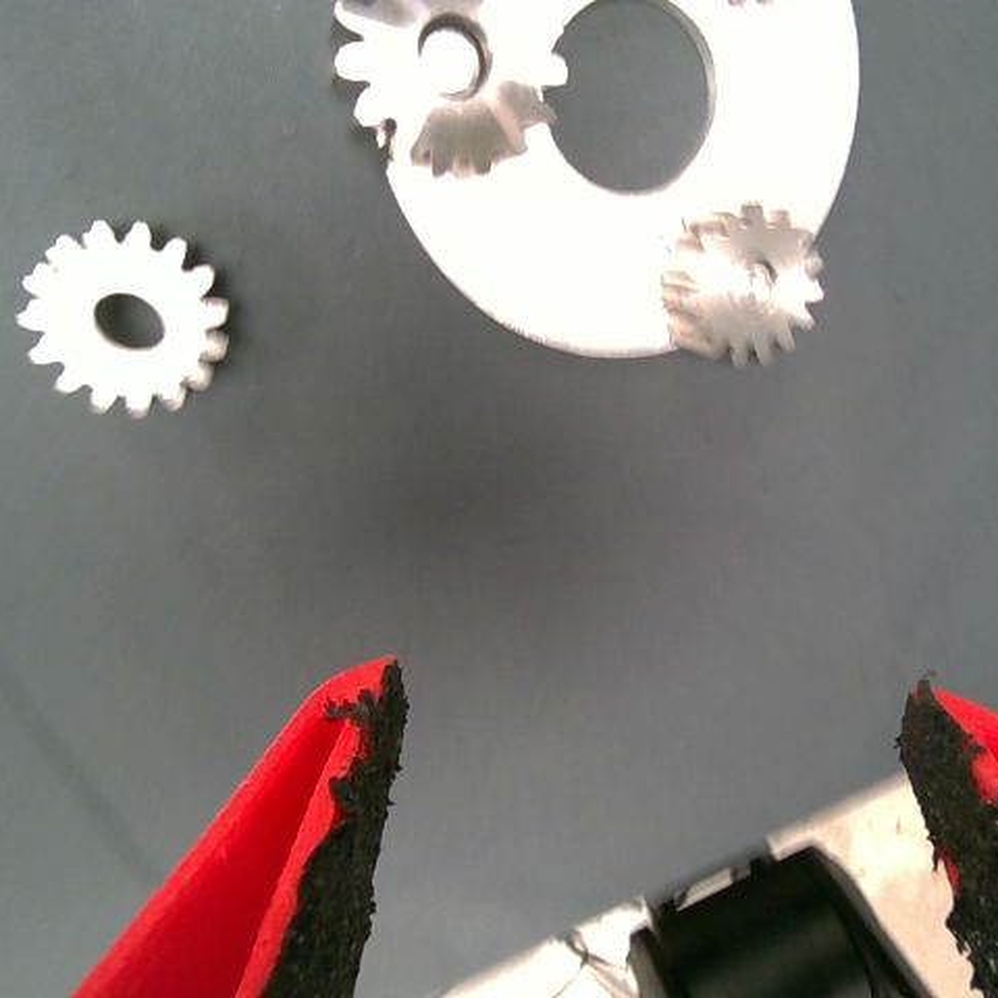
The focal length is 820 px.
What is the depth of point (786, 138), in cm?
23.7
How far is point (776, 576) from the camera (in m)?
0.305
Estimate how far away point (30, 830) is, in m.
0.248
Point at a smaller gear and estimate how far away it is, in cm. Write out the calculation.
Pixel: (741, 279)
Edges: (722, 354), (766, 211)
Apparent span = sqrt((766 - 722)^2 + (354 - 211)^2) = 150 px
True span ≈ 4.0 cm
Depth = focal length * true span / apparent span = 820 * 4.0 / 150 = 21.9 cm
